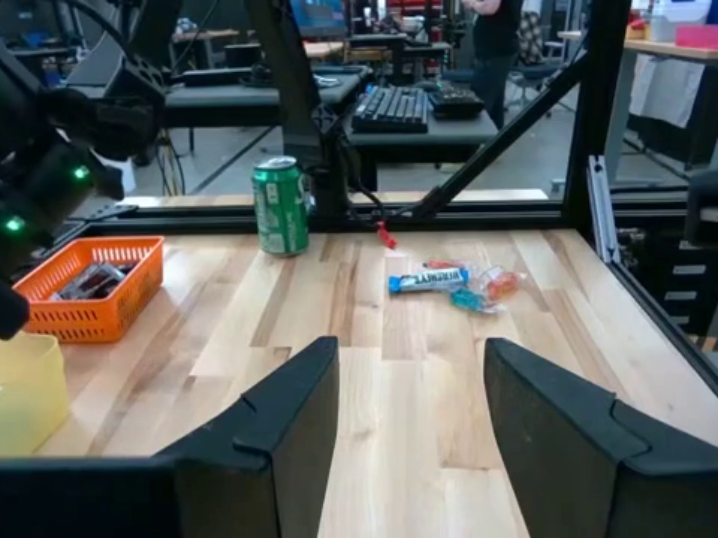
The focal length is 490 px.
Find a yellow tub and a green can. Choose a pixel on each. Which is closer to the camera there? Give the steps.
Yellow tub: pixel (11, 425), depth ≈ 33.8 cm
Green can: pixel (277, 187), depth ≈ 60.3 cm
Depths: 33.8 < 60.3
Answer: yellow tub
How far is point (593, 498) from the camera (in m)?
0.06
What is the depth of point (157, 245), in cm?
56.3
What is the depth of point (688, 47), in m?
1.84
